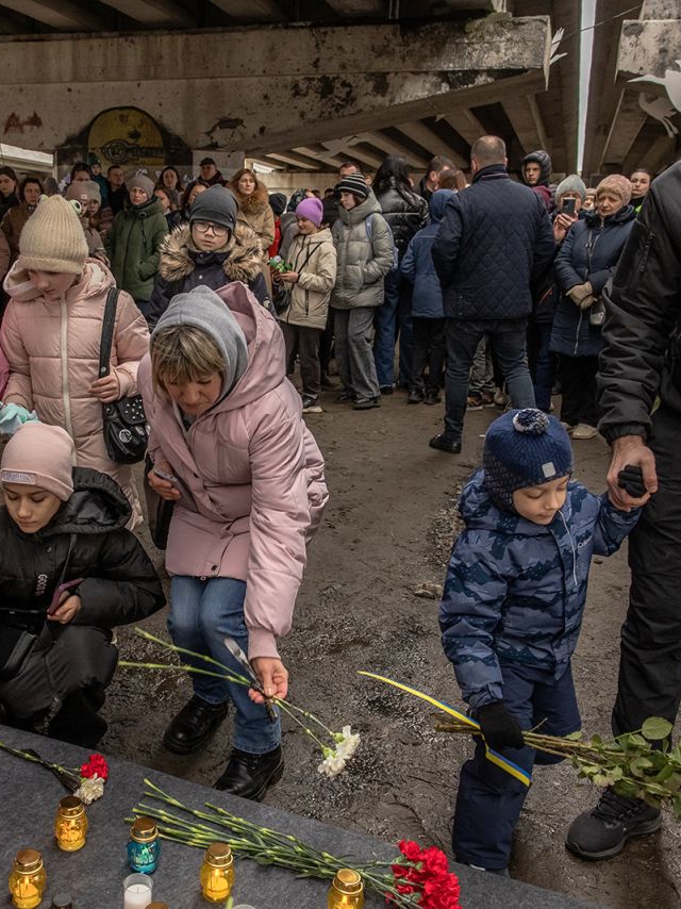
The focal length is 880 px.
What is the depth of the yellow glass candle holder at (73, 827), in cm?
210.0
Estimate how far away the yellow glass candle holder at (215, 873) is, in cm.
192.7
